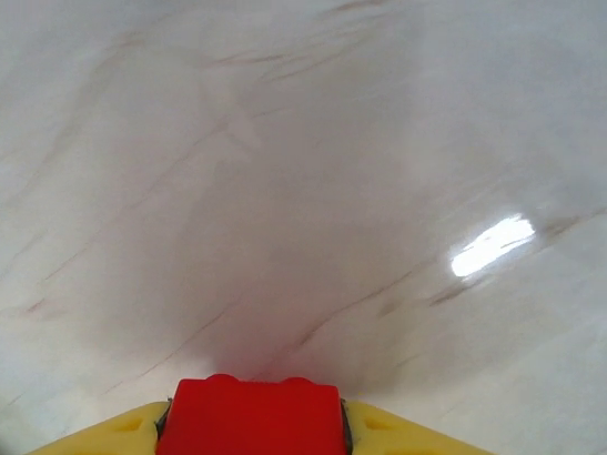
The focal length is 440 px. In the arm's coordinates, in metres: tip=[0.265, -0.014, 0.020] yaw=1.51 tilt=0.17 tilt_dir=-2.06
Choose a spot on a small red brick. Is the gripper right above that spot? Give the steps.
Small red brick: at (252, 451)
Spot straight below the gripper: (253, 427)
Offset right in the picture ~ 0.002 m
Offset up in the picture ~ 0.011 m (measured in the arm's xy plane; from this camera angle, the point appears below the landing spot)
Picture right, in the arm's axes = (cos(yaw), sin(yaw)) = (cos(1.51), sin(1.51)) = (0.061, 0.998)
Picture up, in the arm's axes = (-sin(yaw), cos(yaw)) = (-0.998, 0.061)
Move = offset right * picture right + offset up * picture up = 0.002 * (0.061, 0.998) + 0.011 * (-0.998, 0.061) = (-0.011, 0.003) m
Target = tip + move = (0.265, -0.014) + (-0.011, 0.003) = (0.254, -0.011) m
Distance to move = sqrt((-0.011)**2 + 0.003**2) = 0.011 m
Lined up (within 0.02 m)? 0.011 < 0.02, so yes
